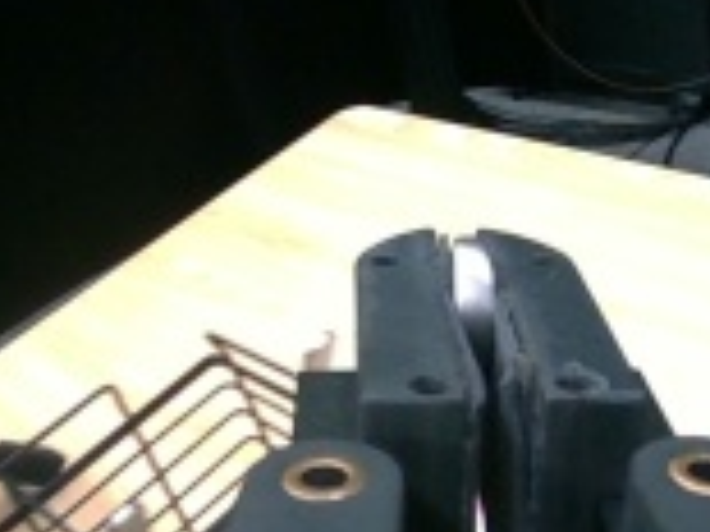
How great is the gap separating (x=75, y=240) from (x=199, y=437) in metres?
1.17

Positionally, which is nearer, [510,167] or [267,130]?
[510,167]

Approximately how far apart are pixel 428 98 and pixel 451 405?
1866 millimetres

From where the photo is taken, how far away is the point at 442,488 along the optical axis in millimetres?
77

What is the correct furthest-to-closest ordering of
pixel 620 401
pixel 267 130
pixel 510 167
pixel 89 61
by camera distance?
pixel 267 130, pixel 89 61, pixel 510 167, pixel 620 401

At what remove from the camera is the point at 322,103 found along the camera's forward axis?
1.92 metres

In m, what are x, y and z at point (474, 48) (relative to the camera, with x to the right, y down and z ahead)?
(0.229, -0.419, 1.902)

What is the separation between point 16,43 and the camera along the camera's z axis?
1.51m

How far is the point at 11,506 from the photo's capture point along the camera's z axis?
1.835 feet

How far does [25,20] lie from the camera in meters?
1.50

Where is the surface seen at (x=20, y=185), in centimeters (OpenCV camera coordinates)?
(-53.1, -12.8, 159.1)

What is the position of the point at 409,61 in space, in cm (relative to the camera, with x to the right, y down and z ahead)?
(10.4, -38.6, 187.6)

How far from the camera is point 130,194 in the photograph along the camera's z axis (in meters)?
1.73

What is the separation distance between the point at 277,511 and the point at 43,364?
26.07 inches

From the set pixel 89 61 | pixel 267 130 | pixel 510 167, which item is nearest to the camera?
pixel 510 167

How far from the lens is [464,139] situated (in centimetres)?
79.5

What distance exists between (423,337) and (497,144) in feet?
2.32

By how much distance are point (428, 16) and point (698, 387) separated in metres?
1.40

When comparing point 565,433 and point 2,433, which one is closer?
point 565,433

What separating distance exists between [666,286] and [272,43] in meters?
1.32

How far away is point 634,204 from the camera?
66.5cm

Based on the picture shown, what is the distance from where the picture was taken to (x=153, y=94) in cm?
168.5

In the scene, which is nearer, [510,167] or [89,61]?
[510,167]
